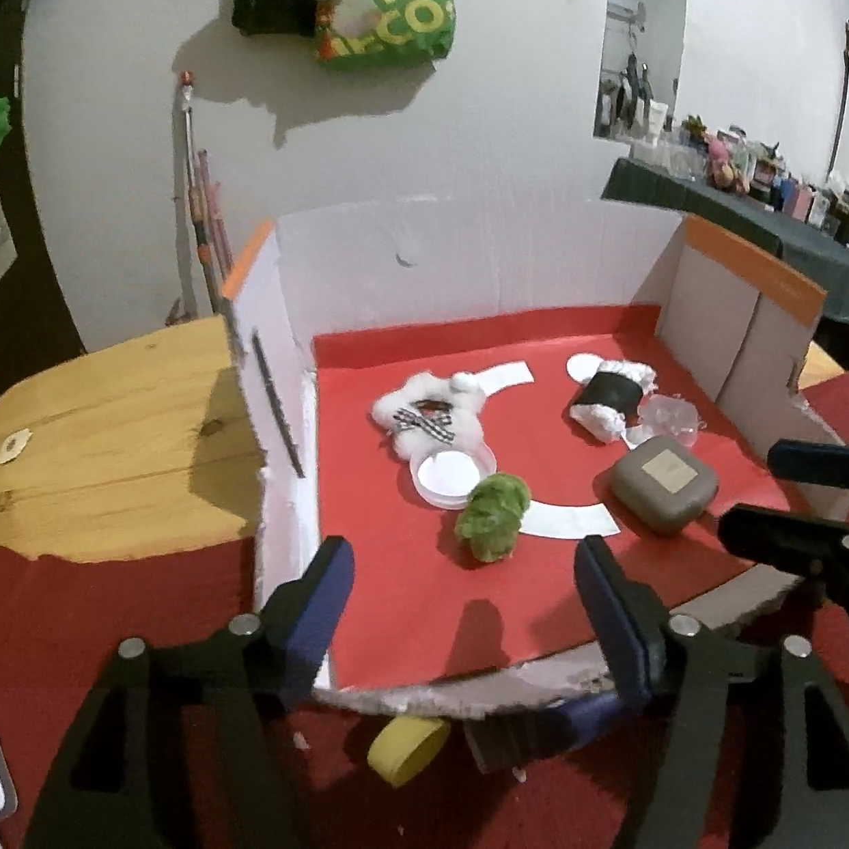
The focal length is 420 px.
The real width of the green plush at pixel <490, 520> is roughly 23 millimetres.
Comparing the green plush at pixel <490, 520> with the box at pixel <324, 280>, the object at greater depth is the box.
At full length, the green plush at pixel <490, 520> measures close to 37 millimetres.
